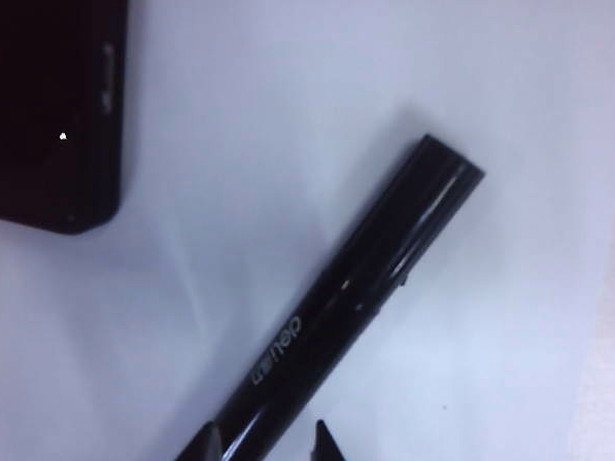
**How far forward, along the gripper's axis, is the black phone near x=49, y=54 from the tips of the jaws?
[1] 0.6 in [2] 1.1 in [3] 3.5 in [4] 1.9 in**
4

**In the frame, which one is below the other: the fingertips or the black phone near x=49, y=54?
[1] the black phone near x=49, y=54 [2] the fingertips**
2

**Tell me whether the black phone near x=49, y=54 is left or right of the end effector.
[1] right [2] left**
2

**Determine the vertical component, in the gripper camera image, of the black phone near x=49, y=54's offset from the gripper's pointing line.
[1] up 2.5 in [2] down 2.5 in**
1

